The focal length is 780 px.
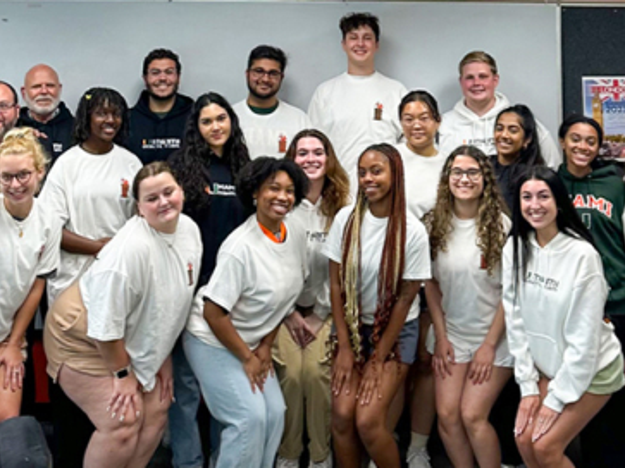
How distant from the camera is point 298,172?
2645 mm

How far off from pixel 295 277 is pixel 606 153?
1953mm

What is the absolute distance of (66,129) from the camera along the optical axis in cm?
344

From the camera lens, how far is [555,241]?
2.49 meters

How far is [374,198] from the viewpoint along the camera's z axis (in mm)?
2712

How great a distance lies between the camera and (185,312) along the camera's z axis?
2.58 metres

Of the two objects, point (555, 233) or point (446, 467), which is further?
point (446, 467)

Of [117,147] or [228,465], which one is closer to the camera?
[228,465]

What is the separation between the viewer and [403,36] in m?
3.88

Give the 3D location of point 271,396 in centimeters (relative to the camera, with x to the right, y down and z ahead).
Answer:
(-14, 55, 265)

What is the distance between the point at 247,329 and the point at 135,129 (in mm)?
1262

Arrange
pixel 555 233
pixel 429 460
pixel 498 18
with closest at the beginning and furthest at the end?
1. pixel 555 233
2. pixel 429 460
3. pixel 498 18

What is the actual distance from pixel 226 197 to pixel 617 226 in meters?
1.43

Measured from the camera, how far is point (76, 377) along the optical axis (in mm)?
2491

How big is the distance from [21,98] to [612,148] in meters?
2.90

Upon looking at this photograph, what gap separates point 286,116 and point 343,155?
315 millimetres

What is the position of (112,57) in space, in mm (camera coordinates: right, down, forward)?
(-982, -868, 3861)

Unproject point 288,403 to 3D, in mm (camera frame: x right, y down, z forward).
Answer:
(-89, 630, 2908)

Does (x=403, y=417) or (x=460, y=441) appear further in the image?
(x=403, y=417)

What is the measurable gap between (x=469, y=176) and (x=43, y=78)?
75.9 inches

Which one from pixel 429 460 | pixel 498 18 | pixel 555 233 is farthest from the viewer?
pixel 498 18

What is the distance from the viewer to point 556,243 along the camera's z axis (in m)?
2.48

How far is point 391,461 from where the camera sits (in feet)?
9.12
